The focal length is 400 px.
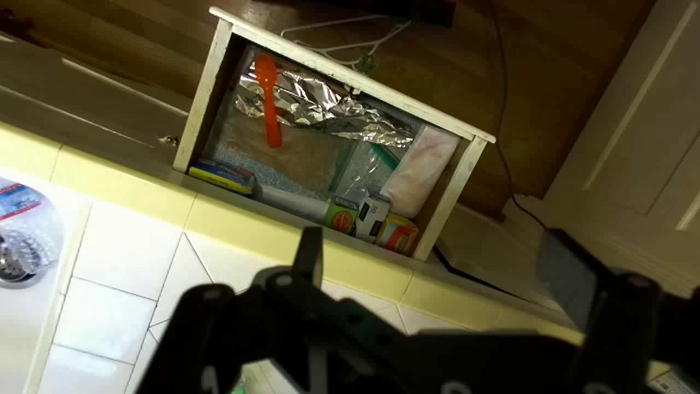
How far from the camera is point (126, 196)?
47.7 centimetres

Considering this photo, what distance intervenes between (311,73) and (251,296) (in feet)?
1.904

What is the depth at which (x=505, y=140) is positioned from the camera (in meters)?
1.430

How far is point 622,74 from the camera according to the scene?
54.36 inches

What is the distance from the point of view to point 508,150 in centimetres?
144.6

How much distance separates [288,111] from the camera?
25.45 inches

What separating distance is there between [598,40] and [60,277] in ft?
5.264

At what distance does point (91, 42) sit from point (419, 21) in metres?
0.985

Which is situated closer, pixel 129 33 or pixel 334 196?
pixel 334 196

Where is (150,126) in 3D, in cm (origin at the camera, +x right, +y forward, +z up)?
(-36.9, 73.3, 13.1)

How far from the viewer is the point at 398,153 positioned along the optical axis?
0.700 meters

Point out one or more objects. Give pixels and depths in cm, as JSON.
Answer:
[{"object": "open drawer", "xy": [426, 113], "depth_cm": 60.5}, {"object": "pale pink packet", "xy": [423, 167], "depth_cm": 69.0}, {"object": "orange spoon", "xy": [270, 117], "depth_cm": 64.6}]

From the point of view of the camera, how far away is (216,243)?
0.515 metres

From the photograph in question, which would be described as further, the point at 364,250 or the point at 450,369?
the point at 364,250

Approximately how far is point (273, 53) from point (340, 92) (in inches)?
4.83

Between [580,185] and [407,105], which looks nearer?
[407,105]

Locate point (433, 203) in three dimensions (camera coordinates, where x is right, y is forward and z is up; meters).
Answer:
(0.137, 0.685, -0.008)

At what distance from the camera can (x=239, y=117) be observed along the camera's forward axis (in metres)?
0.657
